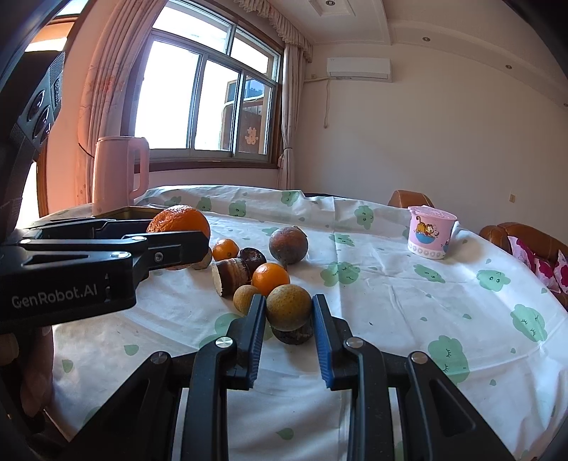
Query: For the shortest reach from an image edge to the pink cup at (430,225), should the arm enter from the right or left edge?
Result: right
Query: If depth is the z coordinate along the optical axis, pointing away from the lens, is the depth of the big orange at (180,216) higher than that of the pink cup at (430,225)?
Result: no
Query: Splitting the image down the middle, would the left piece hold less or more of the big orange at (180,216) than the right piece?
Result: more
Query: Along the image's horizontal, which way should someone push the brown fruit at (288,242) to move it toward the pink cup at (430,225), left or right?
Result: right
Query: To grab the brown fruit at (288,242) from the side while staying clear of the big orange at (180,216), approach from its left or right side, camera's view?
Result: right
